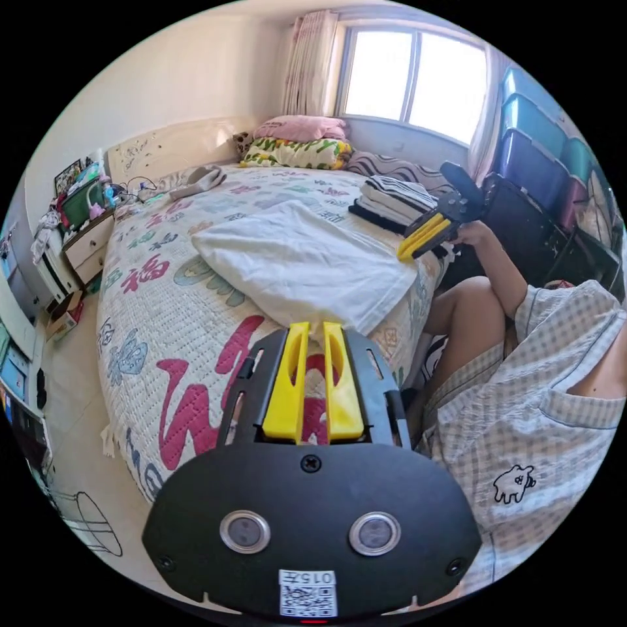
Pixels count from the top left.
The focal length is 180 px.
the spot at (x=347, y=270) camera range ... 0.299 m.
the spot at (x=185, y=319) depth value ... 0.232 m.
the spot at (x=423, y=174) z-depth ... 1.018 m.
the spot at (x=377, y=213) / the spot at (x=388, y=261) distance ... 0.277 m.
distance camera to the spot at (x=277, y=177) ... 0.847 m.
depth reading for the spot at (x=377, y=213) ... 0.502 m.
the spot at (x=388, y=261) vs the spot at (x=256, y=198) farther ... The spot at (x=256, y=198).
